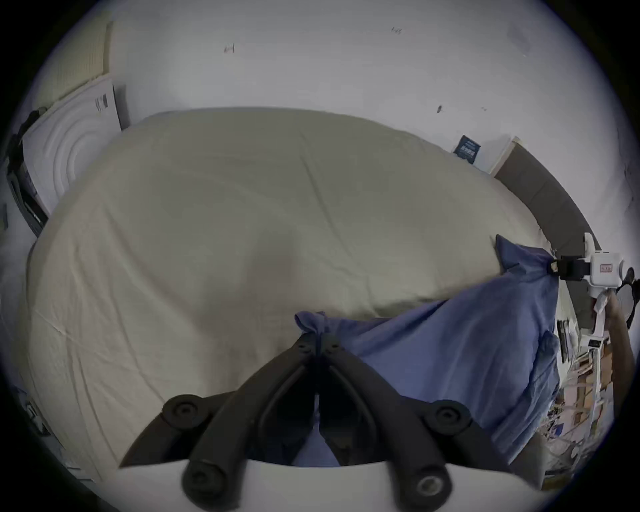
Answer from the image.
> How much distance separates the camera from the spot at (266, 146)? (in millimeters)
I'd say 345 mm.
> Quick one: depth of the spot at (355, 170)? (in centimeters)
Depth: 34.2 cm.
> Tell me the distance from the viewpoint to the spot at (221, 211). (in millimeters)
Roughly 223 mm from the viewpoint.
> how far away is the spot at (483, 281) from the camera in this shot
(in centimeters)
The spot at (483, 281) sits about 24.8 cm away.
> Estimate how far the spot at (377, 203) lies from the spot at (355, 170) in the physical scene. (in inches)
Around 3.9 in.
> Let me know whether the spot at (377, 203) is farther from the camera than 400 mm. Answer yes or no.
No
